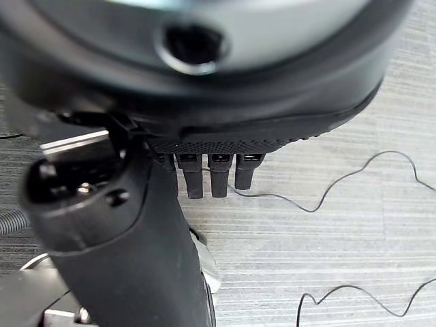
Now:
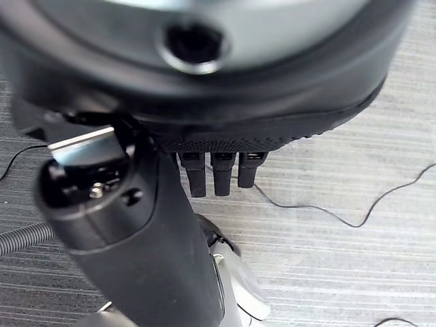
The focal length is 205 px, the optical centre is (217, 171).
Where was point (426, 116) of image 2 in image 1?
[372, 110]
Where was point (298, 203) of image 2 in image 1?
[260, 192]
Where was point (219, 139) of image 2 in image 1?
on the gripper
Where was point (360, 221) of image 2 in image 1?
[314, 206]
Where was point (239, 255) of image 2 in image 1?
[205, 243]
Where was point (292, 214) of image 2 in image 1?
[255, 202]
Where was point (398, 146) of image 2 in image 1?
[348, 138]
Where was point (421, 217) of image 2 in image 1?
[368, 201]
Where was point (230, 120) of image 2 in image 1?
on the gripper
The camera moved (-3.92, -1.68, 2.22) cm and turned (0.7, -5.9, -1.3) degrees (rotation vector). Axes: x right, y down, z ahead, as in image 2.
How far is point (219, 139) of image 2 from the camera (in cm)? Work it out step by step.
In image 1: it moves with the camera, so can't triangulate
Depth: about 7.7 cm
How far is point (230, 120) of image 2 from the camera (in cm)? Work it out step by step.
In image 1: it moves with the camera, so can't triangulate
Depth: about 6.2 cm
